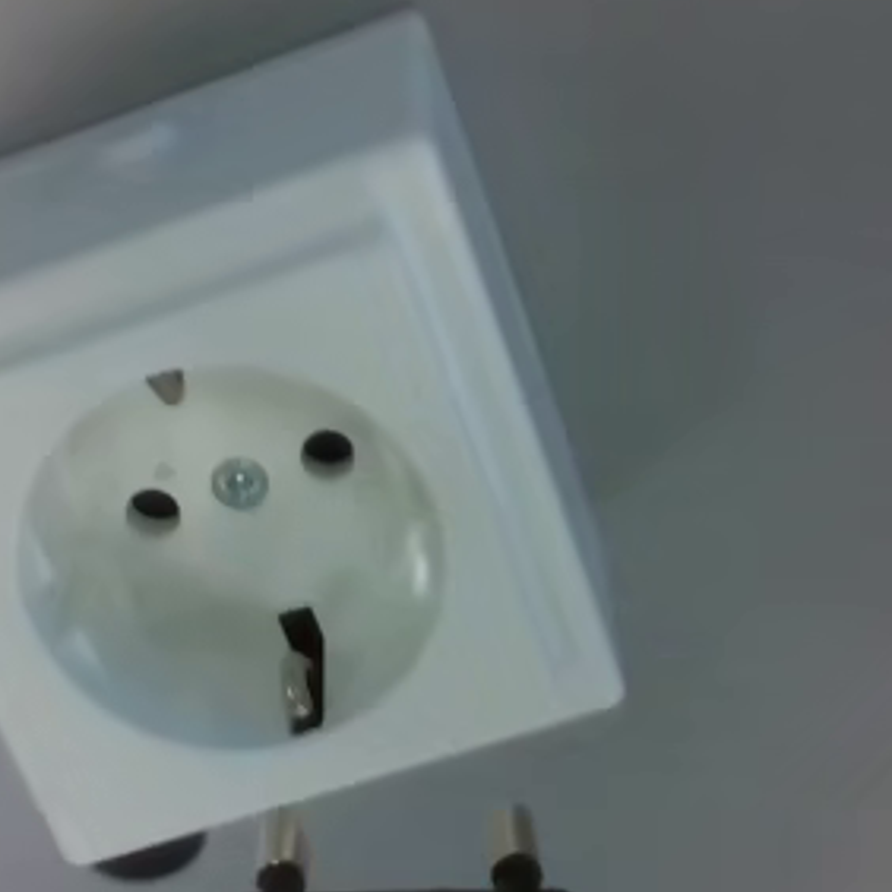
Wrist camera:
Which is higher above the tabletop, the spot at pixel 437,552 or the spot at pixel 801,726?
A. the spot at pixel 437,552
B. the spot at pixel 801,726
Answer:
A. the spot at pixel 437,552
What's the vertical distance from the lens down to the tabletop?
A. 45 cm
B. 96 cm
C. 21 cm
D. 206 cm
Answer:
C. 21 cm
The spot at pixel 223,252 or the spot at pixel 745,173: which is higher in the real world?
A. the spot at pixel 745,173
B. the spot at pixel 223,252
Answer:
B. the spot at pixel 223,252
